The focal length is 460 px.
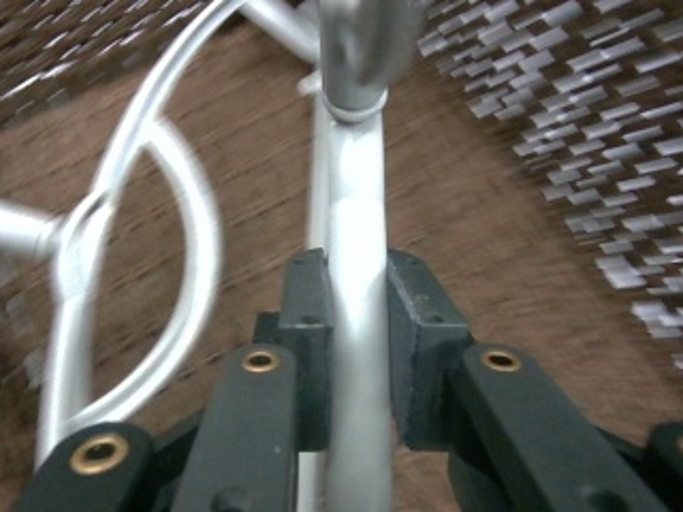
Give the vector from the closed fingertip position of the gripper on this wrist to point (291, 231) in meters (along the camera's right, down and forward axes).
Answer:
(-0.026, -0.019, 0.099)

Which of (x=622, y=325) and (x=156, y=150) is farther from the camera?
(x=156, y=150)

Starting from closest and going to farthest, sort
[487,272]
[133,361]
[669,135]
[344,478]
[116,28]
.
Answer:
[344,478] → [669,135] → [133,361] → [487,272] → [116,28]

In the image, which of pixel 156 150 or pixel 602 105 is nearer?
pixel 602 105

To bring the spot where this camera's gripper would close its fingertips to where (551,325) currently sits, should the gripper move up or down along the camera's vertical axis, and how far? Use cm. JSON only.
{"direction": "down", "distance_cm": 2.1}

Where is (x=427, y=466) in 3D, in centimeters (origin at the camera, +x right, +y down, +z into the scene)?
(3.2, 7.9, 17.5)

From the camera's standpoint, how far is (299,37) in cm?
24.1

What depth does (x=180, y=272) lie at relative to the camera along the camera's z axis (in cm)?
20.2

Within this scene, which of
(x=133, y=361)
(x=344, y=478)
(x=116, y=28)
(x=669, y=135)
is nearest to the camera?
(x=344, y=478)

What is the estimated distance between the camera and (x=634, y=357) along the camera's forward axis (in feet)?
0.635

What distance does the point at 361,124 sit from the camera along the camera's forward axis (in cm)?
12.8

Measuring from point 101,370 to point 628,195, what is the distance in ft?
0.740

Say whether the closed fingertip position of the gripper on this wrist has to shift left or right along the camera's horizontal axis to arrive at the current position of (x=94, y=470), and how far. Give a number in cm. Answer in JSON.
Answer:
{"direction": "left", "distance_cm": 3.2}

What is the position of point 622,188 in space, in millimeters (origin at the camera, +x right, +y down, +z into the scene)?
(112, -27, 192)

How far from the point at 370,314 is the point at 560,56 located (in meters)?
0.153

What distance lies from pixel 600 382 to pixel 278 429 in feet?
0.574

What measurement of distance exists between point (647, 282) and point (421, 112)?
0.128 meters

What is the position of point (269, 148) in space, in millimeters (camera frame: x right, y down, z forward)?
(-36, -54, 231)

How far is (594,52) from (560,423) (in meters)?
0.163

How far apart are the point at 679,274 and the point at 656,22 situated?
9.4cm

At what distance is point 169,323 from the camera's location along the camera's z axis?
0.628 ft

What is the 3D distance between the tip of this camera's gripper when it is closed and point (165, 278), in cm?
11.9

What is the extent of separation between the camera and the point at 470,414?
68 millimetres

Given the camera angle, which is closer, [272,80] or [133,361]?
[133,361]

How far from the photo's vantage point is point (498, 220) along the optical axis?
21.7 centimetres

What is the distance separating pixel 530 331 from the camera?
19.8cm

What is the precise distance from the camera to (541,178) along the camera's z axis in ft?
0.738
